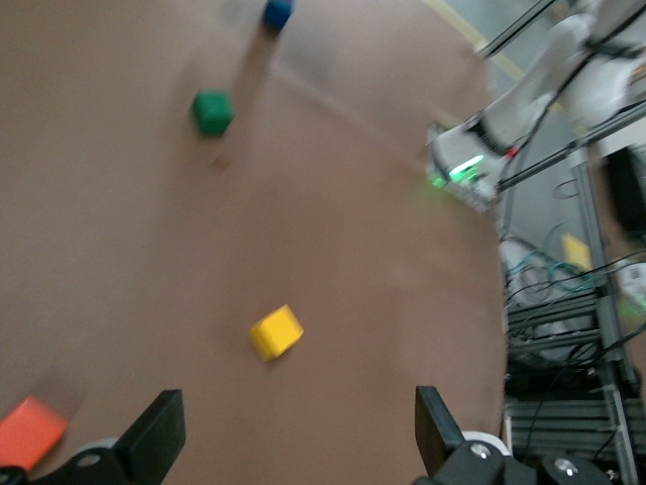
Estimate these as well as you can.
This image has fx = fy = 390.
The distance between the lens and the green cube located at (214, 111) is 66.1 centimeters.
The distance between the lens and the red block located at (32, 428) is 38.9 centimeters.
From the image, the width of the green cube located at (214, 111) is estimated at 6.9 centimeters.
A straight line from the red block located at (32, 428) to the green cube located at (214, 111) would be 50.4 centimeters long.
